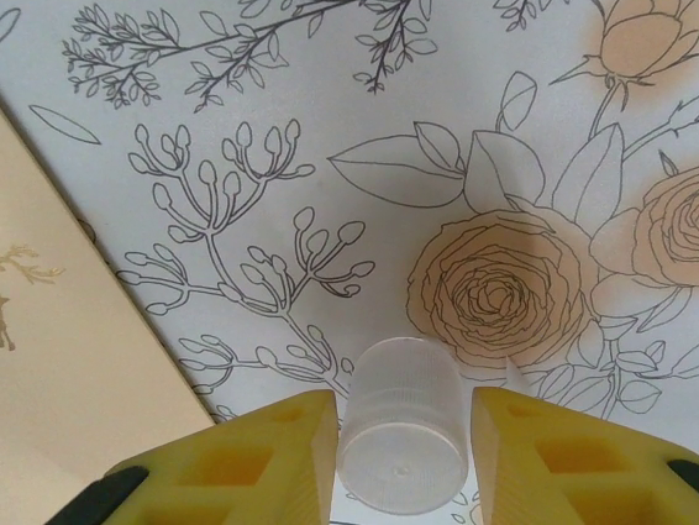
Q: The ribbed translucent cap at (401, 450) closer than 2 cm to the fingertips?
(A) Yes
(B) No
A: A
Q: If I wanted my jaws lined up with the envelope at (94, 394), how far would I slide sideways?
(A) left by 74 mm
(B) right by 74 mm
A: A
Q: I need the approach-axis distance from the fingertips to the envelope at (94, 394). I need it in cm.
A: 1.8 cm
